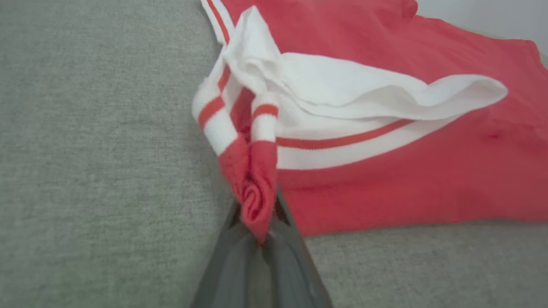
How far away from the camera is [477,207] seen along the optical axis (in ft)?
0.422

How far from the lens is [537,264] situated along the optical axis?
0.128 m

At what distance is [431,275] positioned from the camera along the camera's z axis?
0.348ft

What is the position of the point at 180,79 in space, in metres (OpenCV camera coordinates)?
(-0.046, -0.037, 0.129)

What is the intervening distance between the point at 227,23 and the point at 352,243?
14.7 centimetres

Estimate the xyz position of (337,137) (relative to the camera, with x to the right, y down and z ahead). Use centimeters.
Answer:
(2.6, -0.7, 11.3)

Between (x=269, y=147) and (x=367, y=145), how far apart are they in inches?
2.09

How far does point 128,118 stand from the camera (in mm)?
106

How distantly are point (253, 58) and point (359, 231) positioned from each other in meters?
0.079

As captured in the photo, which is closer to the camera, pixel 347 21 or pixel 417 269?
pixel 417 269

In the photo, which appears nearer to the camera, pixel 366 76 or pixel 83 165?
pixel 83 165

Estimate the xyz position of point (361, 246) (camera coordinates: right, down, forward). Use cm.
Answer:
(3.3, 3.5, 10.3)

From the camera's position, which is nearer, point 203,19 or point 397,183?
point 397,183

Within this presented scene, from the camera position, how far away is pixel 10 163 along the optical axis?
81 millimetres

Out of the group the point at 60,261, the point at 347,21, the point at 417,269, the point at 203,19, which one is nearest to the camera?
the point at 60,261

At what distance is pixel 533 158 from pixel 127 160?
22.8 centimetres

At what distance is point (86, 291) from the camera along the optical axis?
0.225 feet

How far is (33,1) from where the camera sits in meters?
0.143

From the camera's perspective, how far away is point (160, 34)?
0.150 m

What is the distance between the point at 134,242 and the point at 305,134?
0.073 m

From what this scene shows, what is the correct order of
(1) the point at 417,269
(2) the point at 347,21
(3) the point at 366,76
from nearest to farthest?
(1) the point at 417,269 < (3) the point at 366,76 < (2) the point at 347,21

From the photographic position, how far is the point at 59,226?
0.247 ft

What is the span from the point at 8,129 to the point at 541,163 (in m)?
0.276
